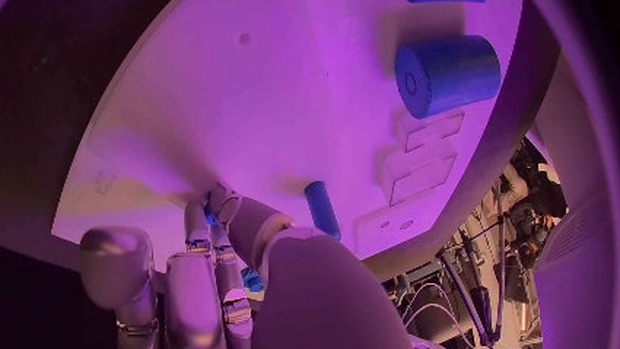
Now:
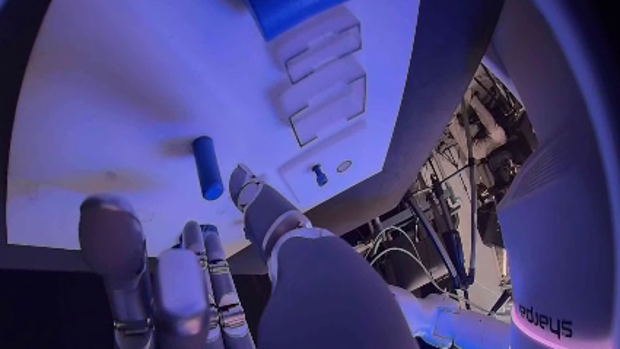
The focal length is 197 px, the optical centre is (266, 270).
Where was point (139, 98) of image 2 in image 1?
[276, 122]
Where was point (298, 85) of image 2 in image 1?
[407, 154]
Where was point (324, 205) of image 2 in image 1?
[375, 257]
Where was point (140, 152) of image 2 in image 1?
[251, 179]
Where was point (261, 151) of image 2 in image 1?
[351, 203]
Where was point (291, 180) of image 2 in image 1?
[360, 232]
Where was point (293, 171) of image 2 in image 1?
[366, 225]
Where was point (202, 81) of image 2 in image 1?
[336, 127]
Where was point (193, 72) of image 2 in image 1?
[333, 116]
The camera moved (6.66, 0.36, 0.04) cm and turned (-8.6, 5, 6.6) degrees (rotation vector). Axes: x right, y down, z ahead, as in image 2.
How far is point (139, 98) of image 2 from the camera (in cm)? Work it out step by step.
Same point in image 1: (276, 122)
Lens distortion: too large to triangulate
Depth by eye ≈ 8.8 cm
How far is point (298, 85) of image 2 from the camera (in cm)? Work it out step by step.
Same point in image 1: (407, 154)
Lens distortion: too large to triangulate
Depth by eye ≈ 11.4 cm
